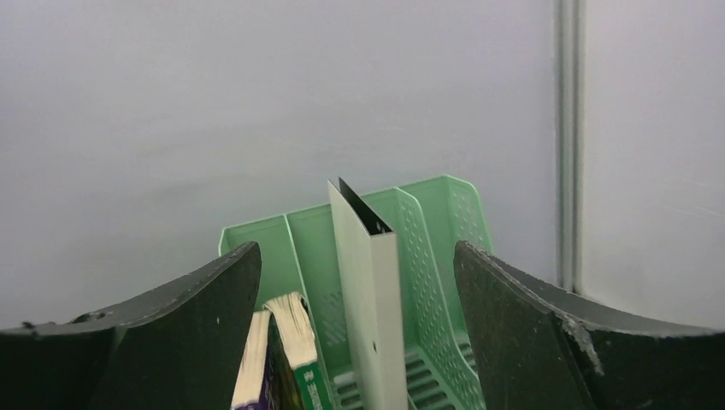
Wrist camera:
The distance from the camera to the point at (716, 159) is 429 mm.
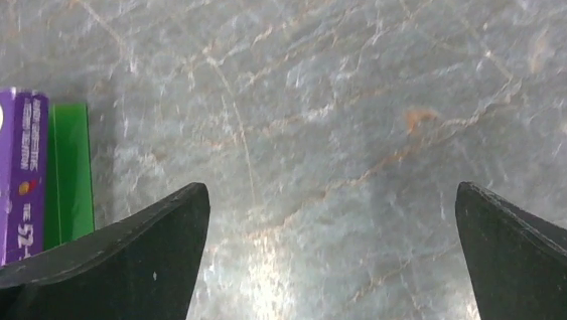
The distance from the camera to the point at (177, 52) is 297 mm.
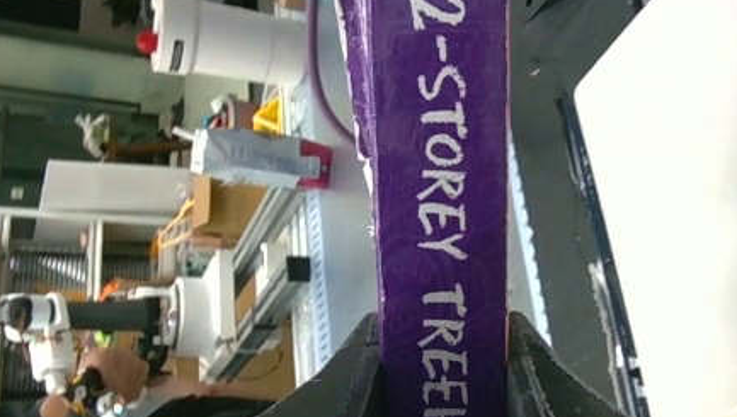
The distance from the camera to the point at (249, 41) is 841 mm.
